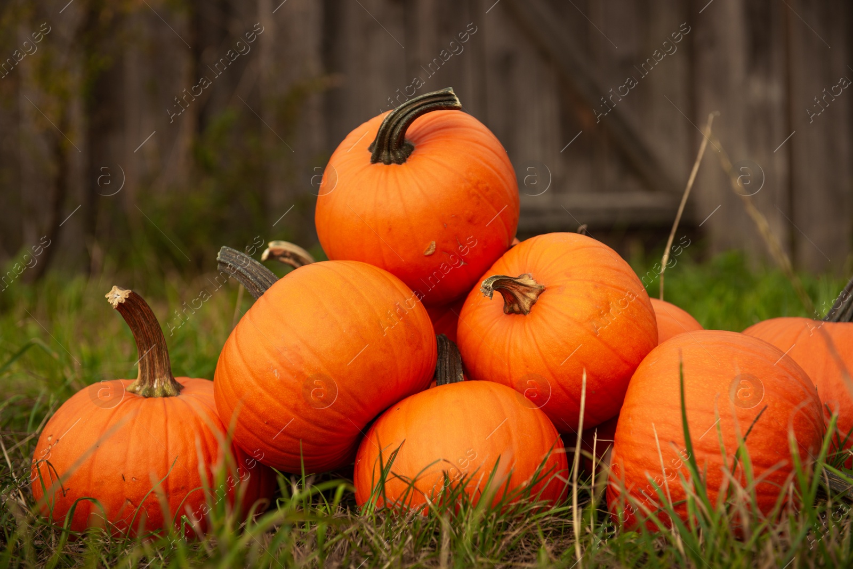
Compute the depth of the dry brown pumpkin stem at column 146, row 345 in camera coordinates. Use inches. Number only.
Answer: 31.2
For the log: distance between the dry brown pumpkin stem at column 146, row 345 and pixel column 579, row 258, in inches? Number only.
Answer: 16.0
Along the viewing direction, how far away is the ripe pumpkin at column 143, row 446, in inches? Number only.
Answer: 29.1
How far away from the viewer does pixel column 579, row 258 sit, in inches? Number only.
Answer: 29.5
Need depth of pixel column 385, row 201 from the camera. Use inches. Number only.
Answer: 30.7
Order pixel column 769, row 483 and pixel column 488, row 249 by distance to the camera: which is closest?
Answer: pixel column 769, row 483
Q: distance between pixel column 385, row 201 and the ripe pumpkin at column 143, row 446, in inches? Number only.
Answer: 12.0
